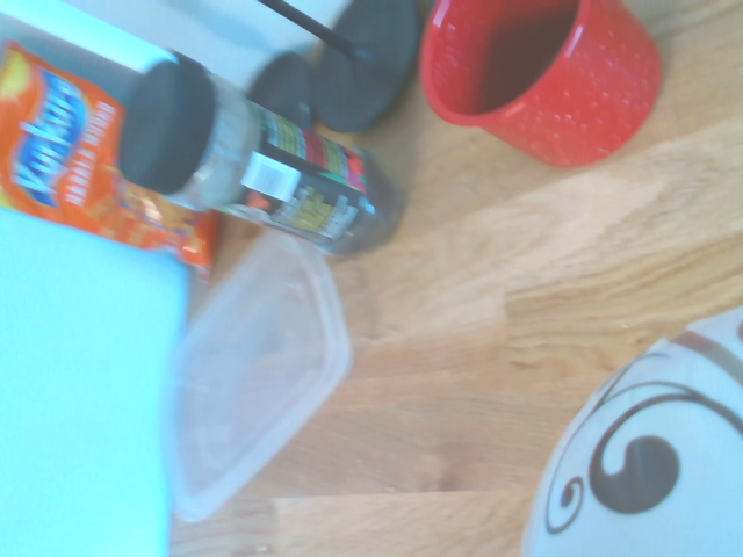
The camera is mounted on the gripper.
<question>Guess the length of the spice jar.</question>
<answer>My estimate is 6.7 inches.</answer>
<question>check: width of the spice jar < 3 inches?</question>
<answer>Yes</answer>
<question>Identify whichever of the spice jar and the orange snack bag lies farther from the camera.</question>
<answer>The orange snack bag is the more distant one.</answer>
